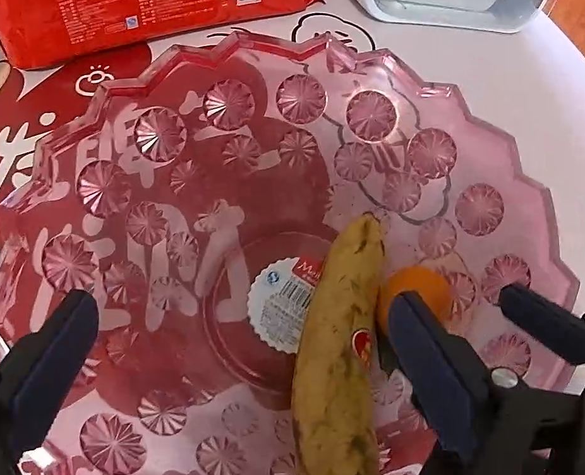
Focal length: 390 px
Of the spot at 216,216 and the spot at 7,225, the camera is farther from the spot at 216,216.
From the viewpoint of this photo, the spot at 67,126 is 16 cm away.
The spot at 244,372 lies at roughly 19 cm from the camera.
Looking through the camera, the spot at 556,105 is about 33 cm away.
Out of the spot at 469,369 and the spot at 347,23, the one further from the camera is the spot at 347,23.
